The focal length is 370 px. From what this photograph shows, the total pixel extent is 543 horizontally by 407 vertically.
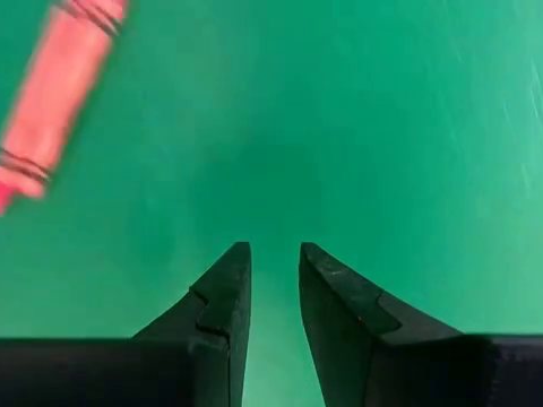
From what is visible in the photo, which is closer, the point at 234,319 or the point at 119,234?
the point at 234,319

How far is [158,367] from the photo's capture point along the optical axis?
0.109 feet

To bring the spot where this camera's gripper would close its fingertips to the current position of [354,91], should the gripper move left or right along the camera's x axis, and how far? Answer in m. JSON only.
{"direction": "right", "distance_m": 0.028}

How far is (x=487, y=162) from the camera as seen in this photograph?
145mm

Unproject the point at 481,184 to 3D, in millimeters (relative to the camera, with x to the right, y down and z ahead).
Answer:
(80, -7, 145)

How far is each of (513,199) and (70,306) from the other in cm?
17.7

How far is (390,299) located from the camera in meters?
0.074

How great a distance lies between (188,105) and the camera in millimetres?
137

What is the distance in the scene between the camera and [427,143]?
0.469 ft

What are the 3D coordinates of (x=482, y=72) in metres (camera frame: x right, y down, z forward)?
(0.079, -0.049, 0.142)

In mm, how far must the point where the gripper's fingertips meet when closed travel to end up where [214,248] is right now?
41

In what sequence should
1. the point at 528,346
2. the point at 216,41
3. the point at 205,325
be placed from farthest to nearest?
1. the point at 216,41
2. the point at 205,325
3. the point at 528,346

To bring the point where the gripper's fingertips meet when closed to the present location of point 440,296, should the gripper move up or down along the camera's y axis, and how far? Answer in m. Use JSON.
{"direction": "down", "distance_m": 0.019}

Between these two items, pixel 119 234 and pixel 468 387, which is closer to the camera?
pixel 468 387

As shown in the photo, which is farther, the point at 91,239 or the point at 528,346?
the point at 91,239

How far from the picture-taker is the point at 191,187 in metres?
0.139

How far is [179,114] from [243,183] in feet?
0.117

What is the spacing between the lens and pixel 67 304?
0.140 meters

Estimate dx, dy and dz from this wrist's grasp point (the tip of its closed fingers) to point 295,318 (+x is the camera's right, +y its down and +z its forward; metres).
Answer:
(0.006, 0.027, 0.036)

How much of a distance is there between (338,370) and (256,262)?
6.9 centimetres

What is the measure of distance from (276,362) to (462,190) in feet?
0.323

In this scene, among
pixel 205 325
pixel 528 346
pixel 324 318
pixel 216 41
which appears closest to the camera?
pixel 528 346

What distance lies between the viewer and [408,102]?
141 millimetres

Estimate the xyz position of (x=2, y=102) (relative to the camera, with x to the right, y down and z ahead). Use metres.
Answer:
(-0.103, -0.039, 0.132)

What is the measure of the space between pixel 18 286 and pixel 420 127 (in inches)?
6.62

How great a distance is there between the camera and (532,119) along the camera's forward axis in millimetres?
144

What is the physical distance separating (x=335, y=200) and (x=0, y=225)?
131mm
